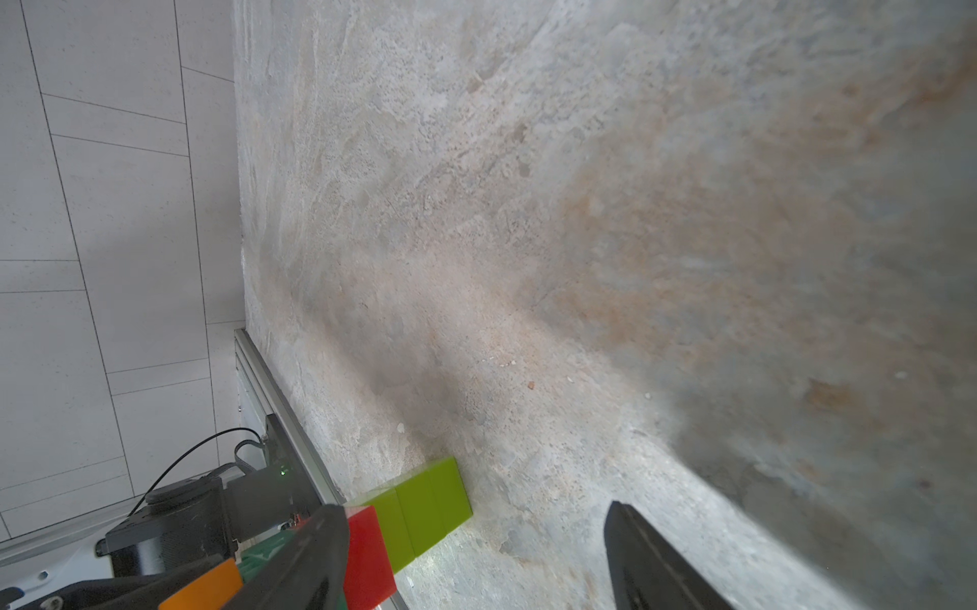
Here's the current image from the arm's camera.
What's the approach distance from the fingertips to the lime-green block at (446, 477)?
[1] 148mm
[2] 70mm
[2] 70mm
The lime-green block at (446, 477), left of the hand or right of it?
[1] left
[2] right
[1] left
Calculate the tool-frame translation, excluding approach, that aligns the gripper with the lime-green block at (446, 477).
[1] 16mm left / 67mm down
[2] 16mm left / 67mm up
[1] 16mm left / 67mm down
